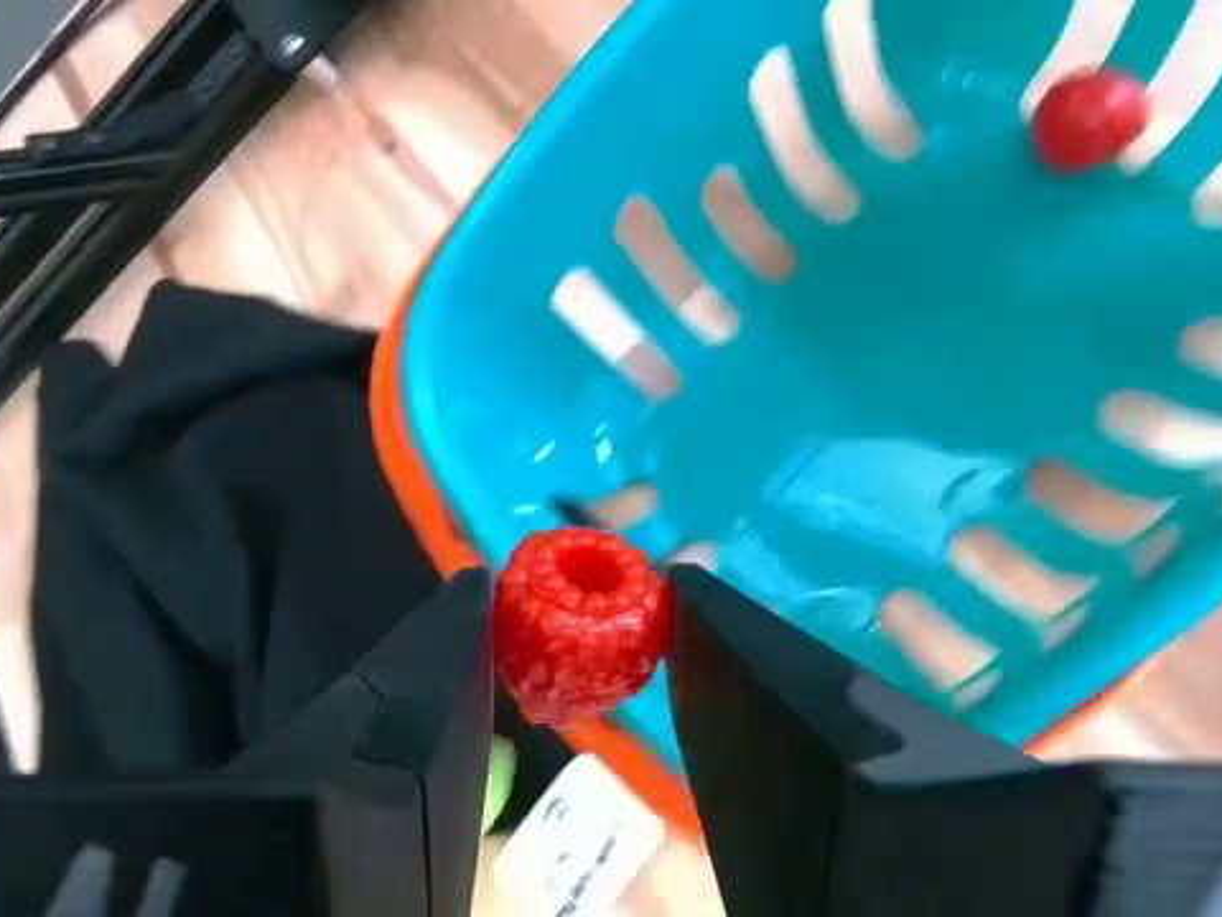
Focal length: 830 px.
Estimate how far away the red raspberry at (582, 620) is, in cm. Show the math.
Real size ≈ 2.4 cm
Opposite edges: (582, 528), (582, 717)
Size in pixels = 717 − 528 = 189 px
Depth = focal length × real size ÷ size in pixels = 830 × 2.4 ÷ 189 = 10.5 cm
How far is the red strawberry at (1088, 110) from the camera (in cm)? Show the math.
Real size ≈ 2.5 cm
Opposite edges: (1079, 72), (1102, 163)
Size in pixels = √((1102 − 1079)² + (163 − 72)²) = 94 px
Depth = focal length × real size ÷ size in pixels = 830 × 2.5 ÷ 94 = 22.1 cm
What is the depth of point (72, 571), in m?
0.314
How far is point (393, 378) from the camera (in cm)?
20.9
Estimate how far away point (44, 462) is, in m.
0.316
